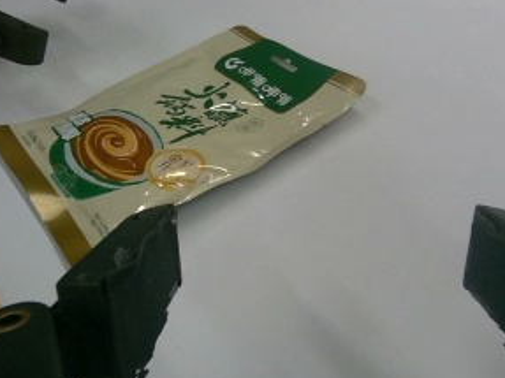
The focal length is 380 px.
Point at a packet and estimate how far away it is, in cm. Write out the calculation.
Position in the image: (192, 122)
Edges: (31, 197), (302, 56)
Size in the image = sqrt((302 - 31)^2 + (197 - 56)^2) = 305 px
Physical size ≈ 18.0 cm
Depth = focal length * physical size / size in the image = 380 * 18.0 / 305 = 22.4 cm
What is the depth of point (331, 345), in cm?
15.7
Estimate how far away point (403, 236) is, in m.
0.186
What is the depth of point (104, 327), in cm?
6.5
